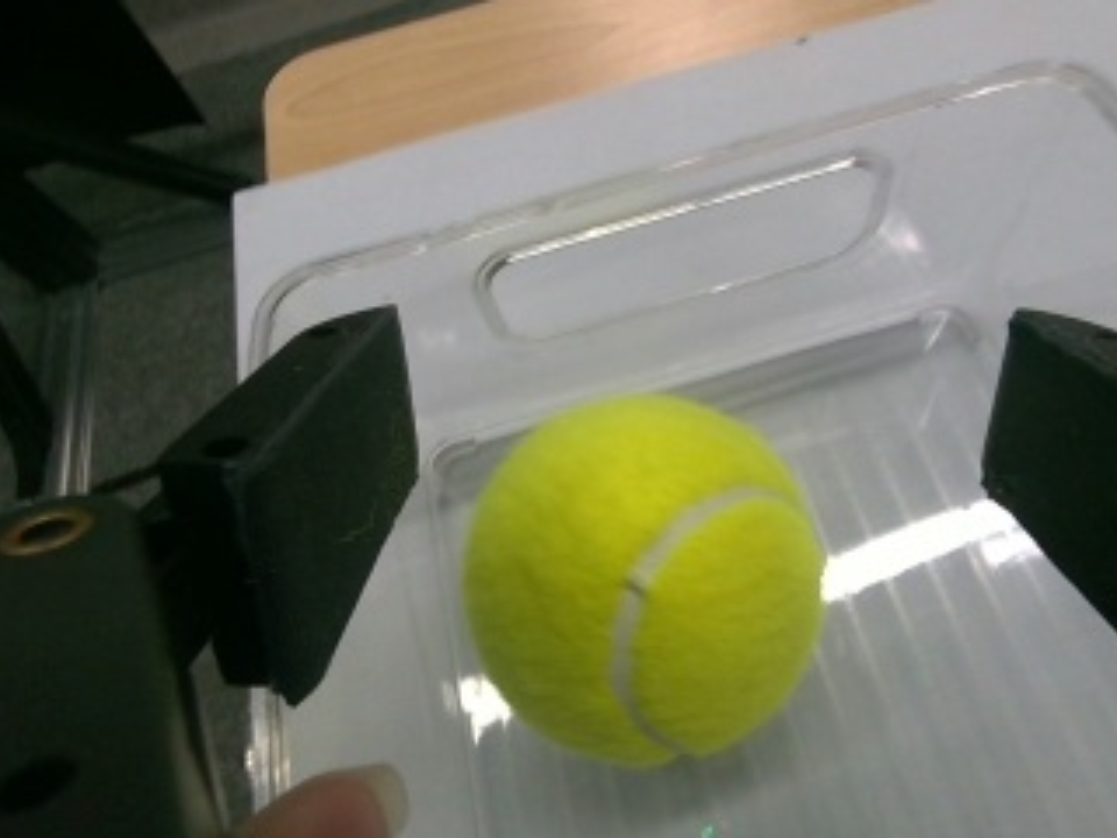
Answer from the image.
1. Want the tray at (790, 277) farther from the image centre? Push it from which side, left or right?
left
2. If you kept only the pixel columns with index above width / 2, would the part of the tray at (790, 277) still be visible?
yes
